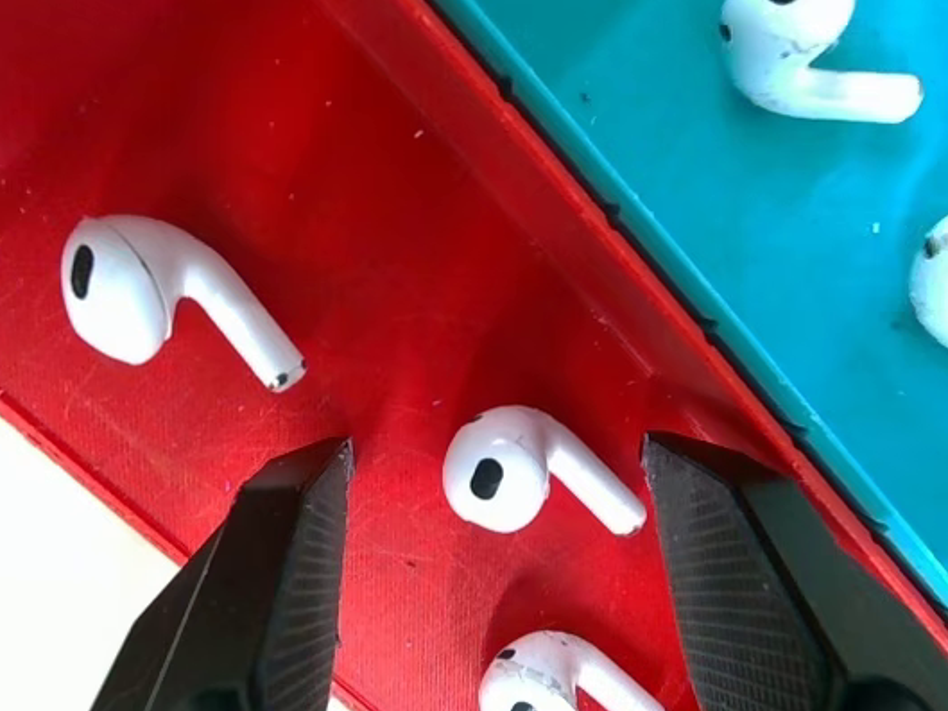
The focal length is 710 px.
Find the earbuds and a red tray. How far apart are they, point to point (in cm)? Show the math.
Earbuds: pixel (511, 473), depth ≈ 10.7 cm
Red tray: pixel (350, 237), depth ≈ 10.8 cm
Gap across the image ≈ 4.4 cm
Depth gap = 10.8 − 10.7 = 0.1 cm
Distance = √(gap across the image² + depth gap²) = √(4.4² + 0.1²) = 4.4 cm
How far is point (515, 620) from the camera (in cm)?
12.5
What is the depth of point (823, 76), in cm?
10.6
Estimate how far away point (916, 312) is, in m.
0.12
